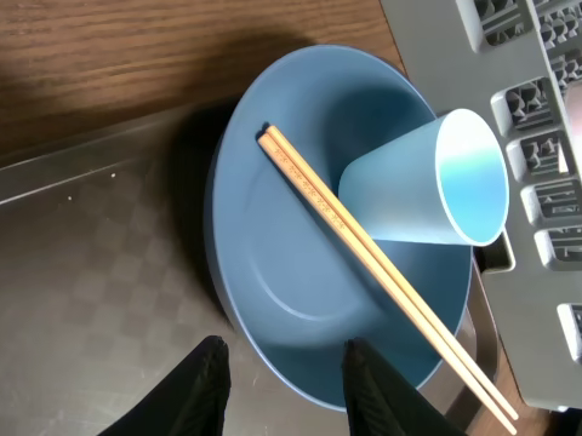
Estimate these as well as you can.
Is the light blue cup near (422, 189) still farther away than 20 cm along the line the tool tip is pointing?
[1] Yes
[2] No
2
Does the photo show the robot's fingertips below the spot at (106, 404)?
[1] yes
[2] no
2
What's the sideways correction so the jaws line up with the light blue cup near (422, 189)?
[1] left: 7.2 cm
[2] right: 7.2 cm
2
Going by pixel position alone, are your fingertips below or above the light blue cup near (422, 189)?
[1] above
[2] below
2
